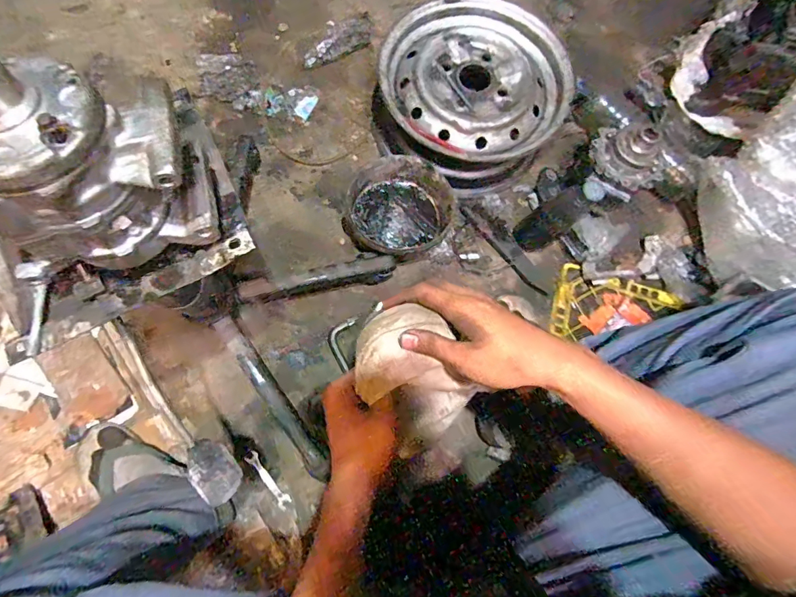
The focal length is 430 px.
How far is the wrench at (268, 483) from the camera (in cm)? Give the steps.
Edge pixels: (250, 450), (291, 505)
Actual span across the line of sight ≈ 11.3 cm
Span in the image = sqrt((291 - 250)^2 + (505 - 450)^2) = 69 px
Distance = focal length * actual span / span in the image = 430 * 11.3 / 69 = 70.4 cm
